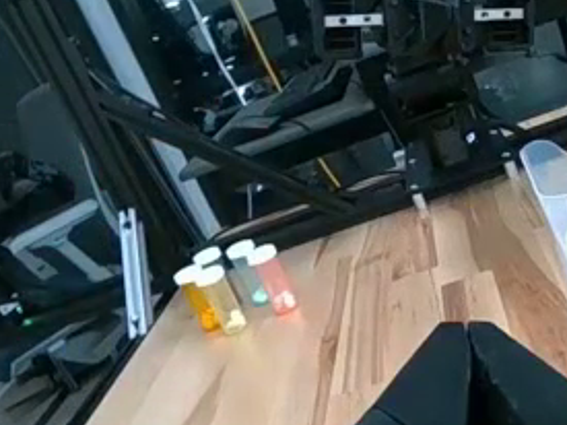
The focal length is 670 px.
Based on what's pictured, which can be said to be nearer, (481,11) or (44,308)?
(481,11)

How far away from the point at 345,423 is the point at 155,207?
44.3cm

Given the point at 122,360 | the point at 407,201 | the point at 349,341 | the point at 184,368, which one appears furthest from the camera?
the point at 407,201

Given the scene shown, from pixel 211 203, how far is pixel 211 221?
49mm

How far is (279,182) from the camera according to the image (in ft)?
2.510

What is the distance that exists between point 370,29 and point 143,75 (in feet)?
10.671

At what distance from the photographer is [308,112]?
1196 millimetres

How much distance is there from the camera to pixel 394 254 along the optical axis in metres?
0.632

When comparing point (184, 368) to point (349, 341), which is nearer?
point (349, 341)

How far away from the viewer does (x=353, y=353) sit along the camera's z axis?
49.1cm

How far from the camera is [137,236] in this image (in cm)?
78.5

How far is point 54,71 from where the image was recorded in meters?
0.749

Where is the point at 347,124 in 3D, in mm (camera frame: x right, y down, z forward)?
(109, -144, 1105)

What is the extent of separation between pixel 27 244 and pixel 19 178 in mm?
81

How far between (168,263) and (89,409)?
24.2 cm

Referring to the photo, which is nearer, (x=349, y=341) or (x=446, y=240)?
(x=349, y=341)

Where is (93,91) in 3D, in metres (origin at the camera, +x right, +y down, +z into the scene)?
(-0.193, -0.126, 0.752)

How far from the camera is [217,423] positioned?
1.586 ft

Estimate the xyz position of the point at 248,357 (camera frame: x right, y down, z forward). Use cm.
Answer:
(-2.6, 12.0, 56.1)

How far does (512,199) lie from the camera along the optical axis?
0.633 m

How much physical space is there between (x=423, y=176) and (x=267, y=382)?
329mm

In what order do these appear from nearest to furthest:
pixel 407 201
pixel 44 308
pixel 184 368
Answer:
1. pixel 184 368
2. pixel 407 201
3. pixel 44 308

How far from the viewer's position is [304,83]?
1.376 m
